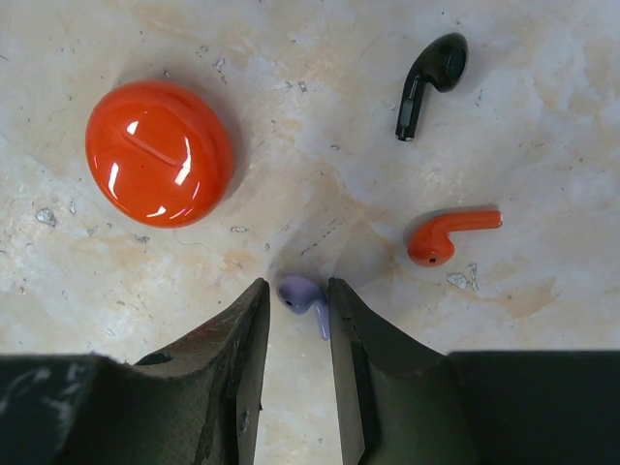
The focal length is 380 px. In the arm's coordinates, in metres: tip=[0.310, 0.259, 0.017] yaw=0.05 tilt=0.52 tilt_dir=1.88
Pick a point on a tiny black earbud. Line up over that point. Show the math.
Tiny black earbud: at (440, 65)
Going straight down, the gripper lands at: (300, 285)
Gap right in the picture ≈ 0.040 m
Gap up in the picture ≈ 0.080 m
Picture right, in the arm's axes = (cos(yaw), sin(yaw)) = (cos(0.05), sin(0.05)) = (0.999, 0.050)
Picture up, in the arm's axes = (-sin(yaw), cos(yaw)) = (-0.050, 0.999)
Move = gap right * picture right + gap up * picture up = 0.040 * (0.999, 0.050) + 0.080 * (-0.050, 0.999) = (0.036, 0.082) m
Target = tip + move = (0.310, 0.259) + (0.036, 0.082) = (0.346, 0.341) m
Length of the move = sqrt(0.036^2 + 0.082^2) = 0.090 m
Lined up before moving (within 0.02 m)? 0.090 >= 0.02, so no
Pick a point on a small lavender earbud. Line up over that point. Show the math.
Small lavender earbud: at (297, 293)
Going straight down, the gripper lands at: (300, 285)
Gap right in the picture ≈ -0.001 m
Gap up in the picture ≈ -0.003 m
Picture right, in the arm's axes = (cos(yaw), sin(yaw)) = (cos(0.05), sin(0.05)) = (0.999, 0.050)
Picture up, in the arm's axes = (-sin(yaw), cos(yaw)) = (-0.050, 0.999)
Move = gap right * picture right + gap up * picture up = -0.001 * (0.999, 0.050) + (-0.003) * (-0.050, 0.999) = (-0.001, -0.003) m
Target = tip + move = (0.310, 0.259) + (-0.001, -0.003) = (0.309, 0.256) m
Length of the move = sqrt((-0.001)^2 + (-0.003)^2) = 0.003 m
Lined up before moving (within 0.02 m)? 0.003 < 0.02, so yes
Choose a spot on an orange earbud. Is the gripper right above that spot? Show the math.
Orange earbud: at (431, 247)
Going straight down, the gripper lands at: (300, 285)
Gap right in the picture ≈ 0.045 m
Gap up in the picture ≈ 0.024 m
Picture right, in the arm's axes = (cos(yaw), sin(yaw)) = (cos(0.05), sin(0.05)) = (0.999, 0.050)
Picture up, in the arm's axes = (-sin(yaw), cos(yaw)) = (-0.050, 0.999)
Move = gap right * picture right + gap up * picture up = 0.045 * (0.999, 0.050) + 0.024 * (-0.050, 0.999) = (0.044, 0.026) m
Target = tip + move = (0.310, 0.259) + (0.044, 0.026) = (0.354, 0.285) m
Length of the move = sqrt(0.044^2 + 0.026^2) = 0.051 m
Lined up (within 0.02 m)? 0.051 >= 0.02, so no
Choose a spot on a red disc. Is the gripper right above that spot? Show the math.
Red disc: at (160, 155)
Going straight down, the gripper lands at: (300, 285)
Gap right in the picture ≈ -0.042 m
Gap up in the picture ≈ 0.053 m
Picture right, in the arm's axes = (cos(yaw), sin(yaw)) = (cos(0.05), sin(0.05)) = (0.999, 0.050)
Picture up, in the arm's axes = (-sin(yaw), cos(yaw)) = (-0.050, 0.999)
Move = gap right * picture right + gap up * picture up = -0.042 * (0.999, 0.050) + 0.053 * (-0.050, 0.999) = (-0.045, 0.051) m
Target = tip + move = (0.310, 0.259) + (-0.045, 0.051) = (0.265, 0.310) m
Length of the move = sqrt((-0.045)^2 + 0.051^2) = 0.068 m
Lined up (within 0.02 m)? 0.068 >= 0.02, so no
